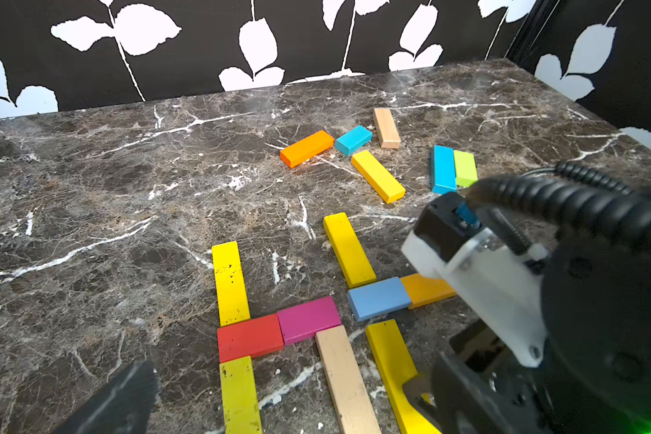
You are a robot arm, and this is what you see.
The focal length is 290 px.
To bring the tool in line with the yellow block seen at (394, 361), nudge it right.
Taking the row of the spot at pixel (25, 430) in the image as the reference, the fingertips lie above it.
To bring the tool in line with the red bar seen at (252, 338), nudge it left.
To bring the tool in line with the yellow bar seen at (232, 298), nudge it left.
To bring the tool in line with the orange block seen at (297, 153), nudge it right.
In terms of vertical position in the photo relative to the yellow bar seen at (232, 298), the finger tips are further down.
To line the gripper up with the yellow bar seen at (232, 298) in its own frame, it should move 5.8 centimetres to the left and 12.4 centimetres down.
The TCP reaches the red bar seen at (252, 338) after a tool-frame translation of 3.5 centimetres to the left, 13.8 centimetres down and 12.7 centimetres forward.
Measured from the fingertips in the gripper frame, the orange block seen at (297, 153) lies 1.3 centimetres to the right, 4.3 centimetres down and 36.7 centimetres forward.
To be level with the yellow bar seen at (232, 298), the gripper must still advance 16.1 centimetres.
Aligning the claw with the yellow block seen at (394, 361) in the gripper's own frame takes 9.7 centimetres to the right and 14.9 centimetres down.
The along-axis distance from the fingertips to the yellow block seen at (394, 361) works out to 11.3 centimetres.
